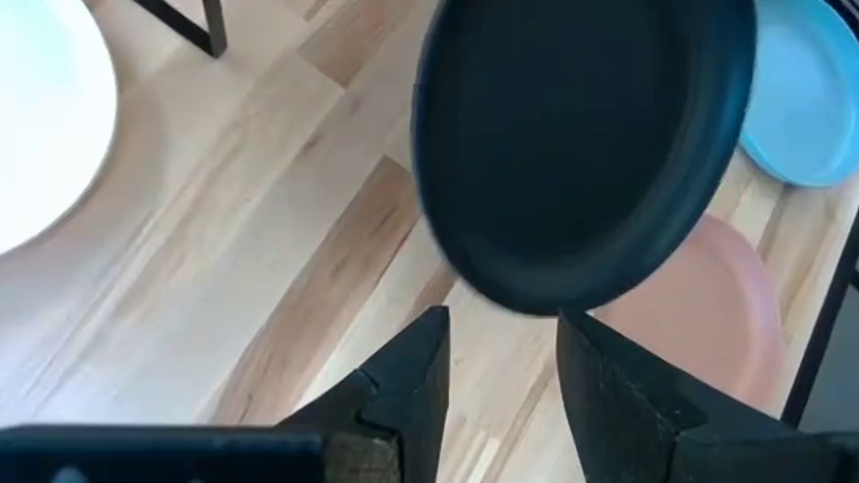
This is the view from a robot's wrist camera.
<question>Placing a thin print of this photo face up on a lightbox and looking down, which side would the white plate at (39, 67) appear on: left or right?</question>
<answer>Left.</answer>
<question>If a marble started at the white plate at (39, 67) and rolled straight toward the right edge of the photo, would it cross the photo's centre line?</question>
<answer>Yes.</answer>
